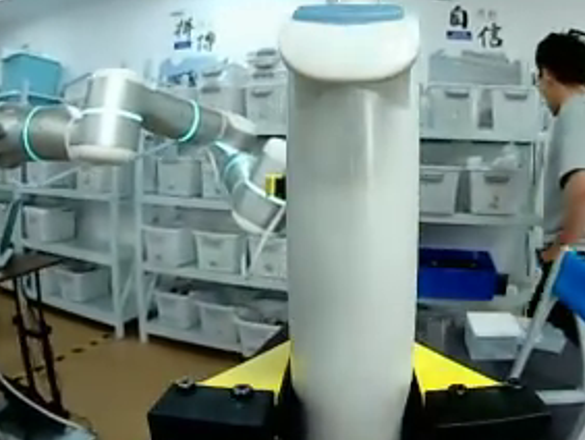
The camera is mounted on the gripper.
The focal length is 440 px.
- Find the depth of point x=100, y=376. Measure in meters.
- I'd estimate 2.168 meters.
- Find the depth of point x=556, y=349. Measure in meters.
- I'd estimate 0.762 meters.
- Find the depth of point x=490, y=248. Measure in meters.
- I'd estimate 2.488 meters.
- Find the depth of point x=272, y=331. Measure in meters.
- I'd estimate 2.240 meters.
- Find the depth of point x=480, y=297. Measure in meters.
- I'd estimate 1.980 meters.
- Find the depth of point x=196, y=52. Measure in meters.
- I'd estimate 3.022 meters.
